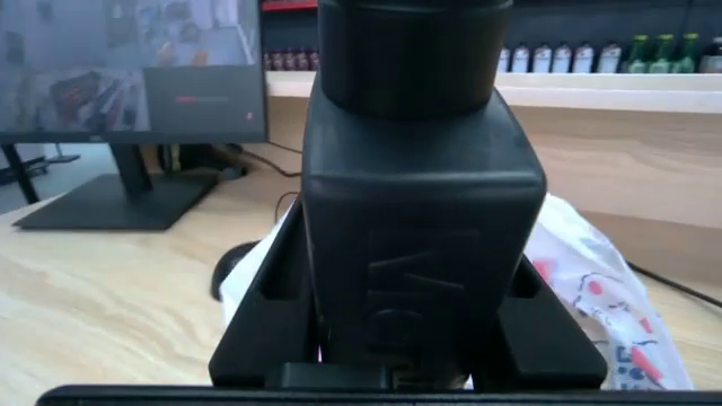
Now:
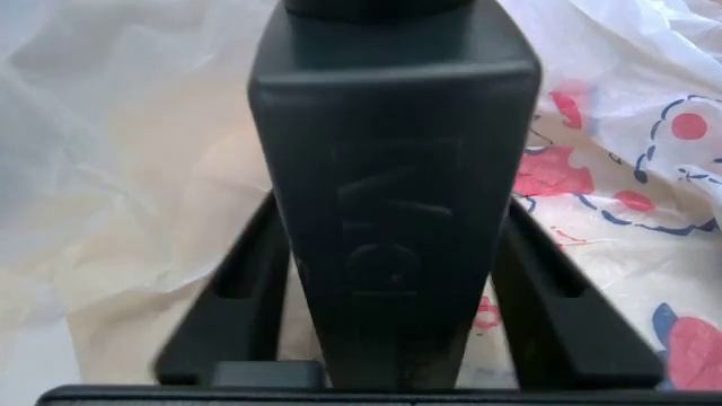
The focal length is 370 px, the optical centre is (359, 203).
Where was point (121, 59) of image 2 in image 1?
hidden
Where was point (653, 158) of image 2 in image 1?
[578, 301]
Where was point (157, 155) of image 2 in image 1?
hidden
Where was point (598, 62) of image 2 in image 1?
[552, 251]
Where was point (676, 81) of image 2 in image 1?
[586, 266]
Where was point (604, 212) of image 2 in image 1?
hidden
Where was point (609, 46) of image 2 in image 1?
[557, 245]
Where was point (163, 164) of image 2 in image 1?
hidden
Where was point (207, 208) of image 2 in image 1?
hidden
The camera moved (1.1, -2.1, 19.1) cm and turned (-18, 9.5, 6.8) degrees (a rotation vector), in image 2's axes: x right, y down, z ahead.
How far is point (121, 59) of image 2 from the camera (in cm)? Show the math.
Same point in image 1: hidden, so can't triangulate
Estimated depth ≈ 11.4 cm
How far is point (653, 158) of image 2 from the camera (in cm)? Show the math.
Same point in image 1: (578, 301)
Lens distortion: small
With the camera's turn undone = (578, 301) rotated by (18, -9.5, -6.8) degrees = (501, 159)
Parallax in x = 501 − 653 = -152 px
Pixels from centre = 501 − 359 = 142 px
Depth = (focal length × move right − pixels from centre × move ahead) ÷ parallax = (370 × 1.1 − 142 × 19.1) ÷ (-152) = (407 − 2712.2) ÷ (-152) = -2305.2 ÷ (-152) = 15.2 cm
